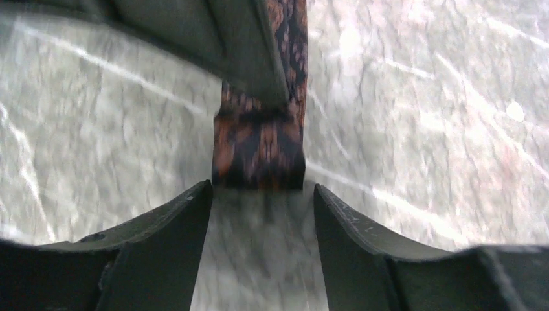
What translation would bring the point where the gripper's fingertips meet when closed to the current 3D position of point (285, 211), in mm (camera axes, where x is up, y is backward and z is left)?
(-12, -3, -13)

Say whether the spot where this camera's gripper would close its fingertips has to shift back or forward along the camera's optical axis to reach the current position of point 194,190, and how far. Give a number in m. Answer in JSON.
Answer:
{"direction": "back", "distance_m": 0.022}

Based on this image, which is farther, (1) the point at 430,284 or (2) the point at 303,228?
(2) the point at 303,228

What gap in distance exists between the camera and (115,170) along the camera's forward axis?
6.14 inches

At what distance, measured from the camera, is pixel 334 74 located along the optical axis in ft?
0.54

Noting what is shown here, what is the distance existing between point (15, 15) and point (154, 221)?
6.98 inches

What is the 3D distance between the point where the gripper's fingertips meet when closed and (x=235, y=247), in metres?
0.03

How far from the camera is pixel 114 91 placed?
0.16m

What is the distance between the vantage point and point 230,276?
148mm

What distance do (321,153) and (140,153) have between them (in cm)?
10.2

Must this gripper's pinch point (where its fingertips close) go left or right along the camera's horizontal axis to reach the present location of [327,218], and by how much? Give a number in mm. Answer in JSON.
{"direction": "right", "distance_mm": 27}

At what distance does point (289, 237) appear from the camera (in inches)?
5.94

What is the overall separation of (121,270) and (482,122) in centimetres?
18.8

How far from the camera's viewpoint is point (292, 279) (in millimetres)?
148

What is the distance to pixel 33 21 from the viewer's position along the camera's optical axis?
16.8 centimetres

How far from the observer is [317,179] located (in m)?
0.15

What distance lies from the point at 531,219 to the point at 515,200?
1.2cm

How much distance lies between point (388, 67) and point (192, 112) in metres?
0.12

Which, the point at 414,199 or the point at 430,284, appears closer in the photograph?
the point at 430,284

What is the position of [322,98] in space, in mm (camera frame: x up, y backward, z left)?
(34, -162, -28)

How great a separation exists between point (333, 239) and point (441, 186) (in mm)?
92

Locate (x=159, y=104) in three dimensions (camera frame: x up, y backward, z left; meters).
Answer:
(0.030, -0.161, 0.066)

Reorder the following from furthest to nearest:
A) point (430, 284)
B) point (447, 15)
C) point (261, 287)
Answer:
point (447, 15) > point (261, 287) > point (430, 284)

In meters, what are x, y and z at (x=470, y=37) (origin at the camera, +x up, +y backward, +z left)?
(0.072, -0.167, -0.119)

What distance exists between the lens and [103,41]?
16.7 cm

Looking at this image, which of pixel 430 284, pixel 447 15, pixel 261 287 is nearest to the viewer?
pixel 430 284
